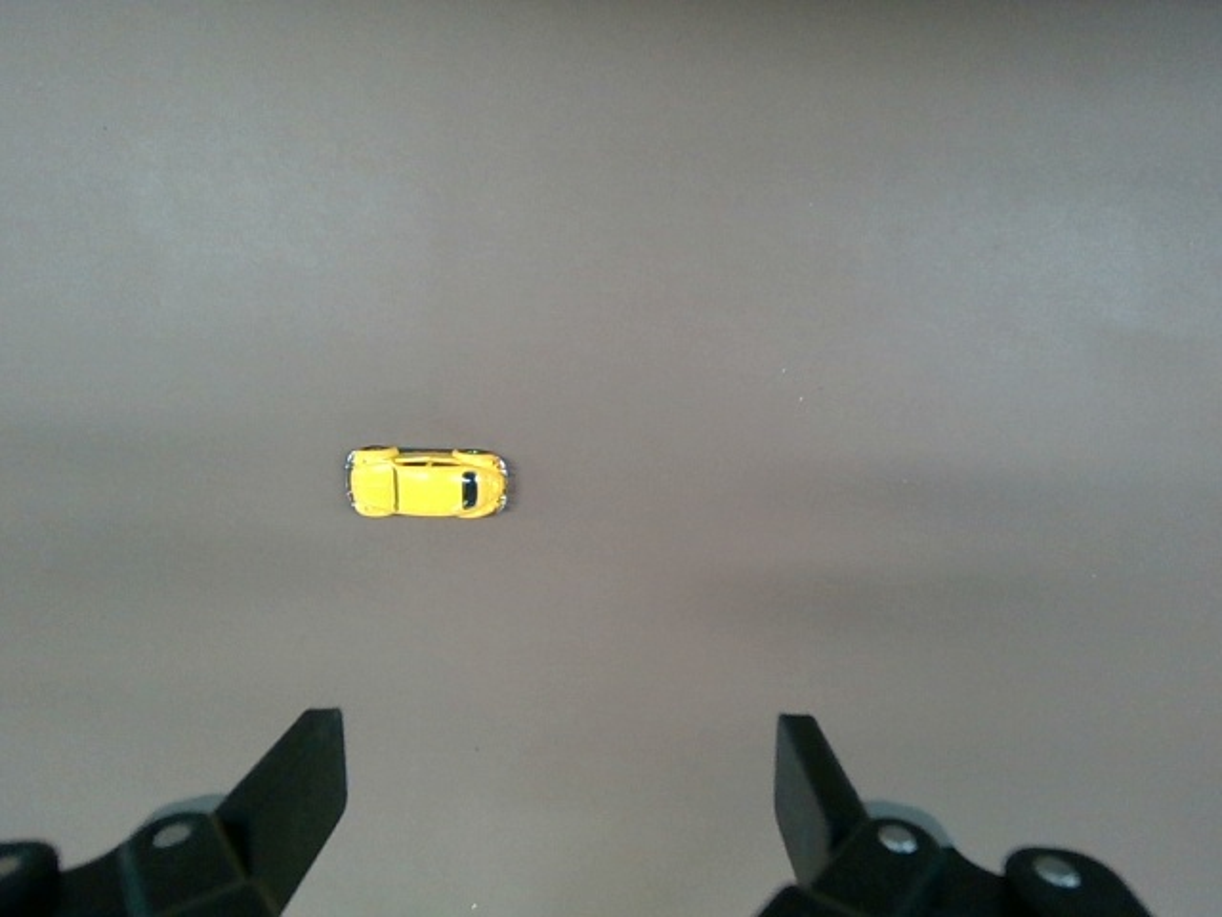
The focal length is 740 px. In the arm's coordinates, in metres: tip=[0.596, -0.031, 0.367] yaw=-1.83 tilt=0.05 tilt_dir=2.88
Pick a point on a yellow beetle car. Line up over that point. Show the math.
Yellow beetle car: at (392, 482)
Spot straight below the gripper: (595, 460)
Offset right in the image ≈ -0.136 m
Offset up in the image ≈ -0.009 m
Image right, in the arm's axes = (cos(yaw), sin(yaw)) = (cos(-1.83), sin(-1.83)) = (-0.256, -0.967)
Image up, in the arm's axes = (-sin(yaw), cos(yaw)) = (0.967, -0.256)
Move = offset right · image right + offset up · image up = -0.136 · (-0.256, -0.967) + (-0.009) · (0.967, -0.256) = (0.026, 0.134) m
Target = tip + move = (0.596, -0.031) + (0.026, 0.134) = (0.622, 0.103) m
Length of the move = √(0.026² + 0.134²) = 0.136 m
Lined up before the move (within 0.02 m)? 0.136 ≥ 0.02, so no
